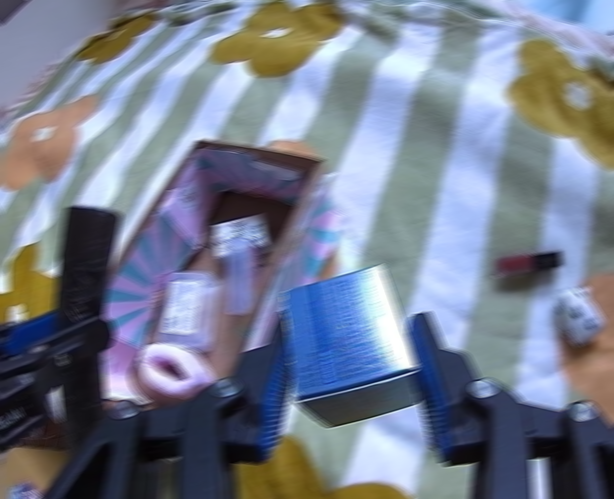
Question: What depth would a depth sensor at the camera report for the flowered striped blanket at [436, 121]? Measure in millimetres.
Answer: 426

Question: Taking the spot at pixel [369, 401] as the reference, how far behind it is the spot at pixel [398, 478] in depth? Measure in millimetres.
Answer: 183

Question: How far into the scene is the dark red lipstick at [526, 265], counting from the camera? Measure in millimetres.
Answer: 335

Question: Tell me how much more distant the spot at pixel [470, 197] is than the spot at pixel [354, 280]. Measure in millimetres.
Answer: 287

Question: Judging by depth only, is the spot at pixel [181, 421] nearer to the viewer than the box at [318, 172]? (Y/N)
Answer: Y

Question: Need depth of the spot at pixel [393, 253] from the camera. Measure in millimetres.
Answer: 394

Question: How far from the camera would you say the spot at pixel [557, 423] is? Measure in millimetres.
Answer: 56

